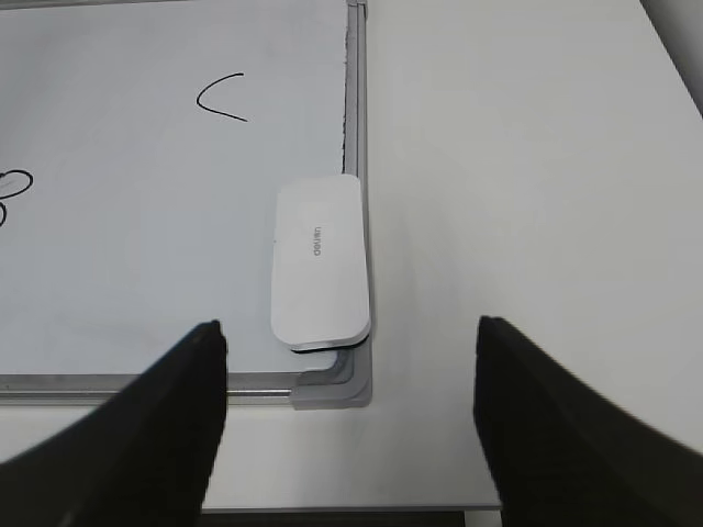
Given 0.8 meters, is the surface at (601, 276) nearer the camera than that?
yes
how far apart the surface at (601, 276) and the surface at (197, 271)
0.277 meters
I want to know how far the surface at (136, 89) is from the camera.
0.503 meters
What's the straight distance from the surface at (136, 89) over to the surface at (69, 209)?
0.143 meters
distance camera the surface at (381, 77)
0.499 meters
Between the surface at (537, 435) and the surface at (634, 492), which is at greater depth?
the surface at (537, 435)
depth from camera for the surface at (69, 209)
0.422 meters
